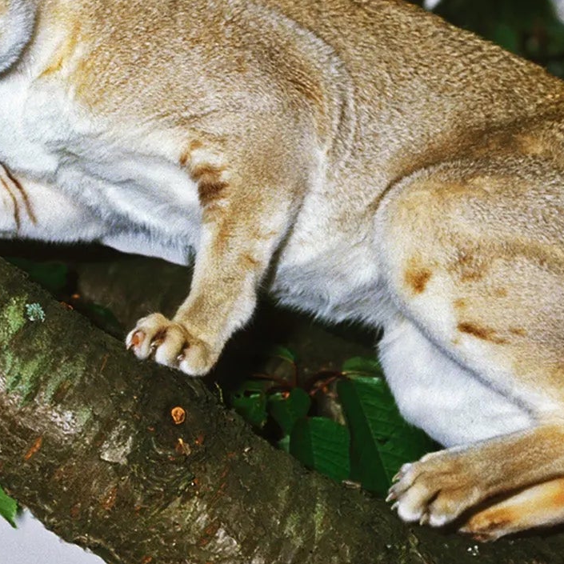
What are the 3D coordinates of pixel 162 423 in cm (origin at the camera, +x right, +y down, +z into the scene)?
(-21, 24, 229)

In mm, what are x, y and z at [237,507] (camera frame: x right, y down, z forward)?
(-78, 394, 2350)

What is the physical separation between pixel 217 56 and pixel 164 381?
119 centimetres

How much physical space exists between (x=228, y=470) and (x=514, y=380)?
3.13ft

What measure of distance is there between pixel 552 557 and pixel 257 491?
785mm

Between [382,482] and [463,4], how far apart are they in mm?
3507

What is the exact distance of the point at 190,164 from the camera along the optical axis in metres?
3.22

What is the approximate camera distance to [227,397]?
3.07 meters

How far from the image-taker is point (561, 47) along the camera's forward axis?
22.0 feet

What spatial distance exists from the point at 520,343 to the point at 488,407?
1.37ft

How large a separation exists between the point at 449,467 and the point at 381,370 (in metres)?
0.67

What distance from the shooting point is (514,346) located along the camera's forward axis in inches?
121

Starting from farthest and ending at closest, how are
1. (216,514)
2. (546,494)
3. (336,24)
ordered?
1. (336,24)
2. (546,494)
3. (216,514)

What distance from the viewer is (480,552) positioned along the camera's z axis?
2733 millimetres

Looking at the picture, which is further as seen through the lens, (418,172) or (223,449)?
(418,172)

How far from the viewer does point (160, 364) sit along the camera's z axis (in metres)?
2.46

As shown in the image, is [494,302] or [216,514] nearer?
[216,514]

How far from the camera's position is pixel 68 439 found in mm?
2240

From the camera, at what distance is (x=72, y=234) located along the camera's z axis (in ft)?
12.0

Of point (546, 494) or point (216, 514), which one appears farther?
point (546, 494)

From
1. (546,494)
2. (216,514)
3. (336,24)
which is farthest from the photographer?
(336,24)

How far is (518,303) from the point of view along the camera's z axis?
3.07 metres

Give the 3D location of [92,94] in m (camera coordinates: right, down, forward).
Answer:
(-0.46, -0.46, 3.24)
